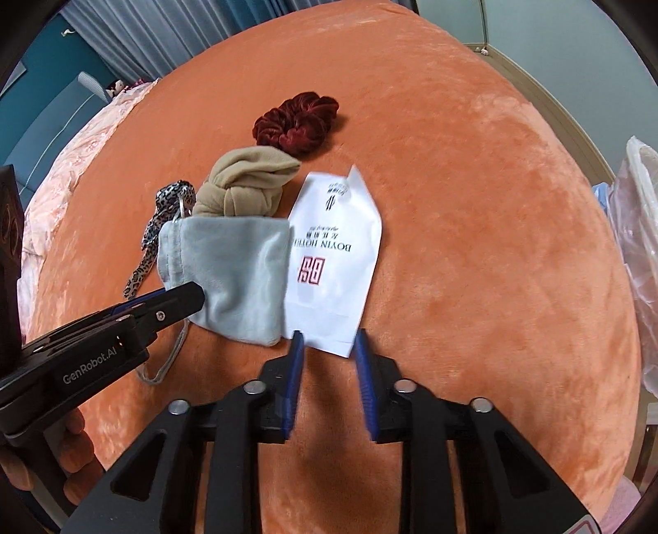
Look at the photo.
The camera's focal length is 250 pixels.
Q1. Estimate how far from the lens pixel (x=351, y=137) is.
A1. 19 centimeters.

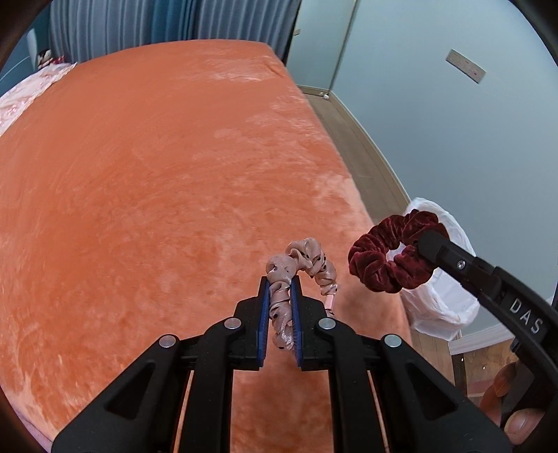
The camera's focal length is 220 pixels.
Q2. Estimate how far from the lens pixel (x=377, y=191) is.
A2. 116 centimeters.

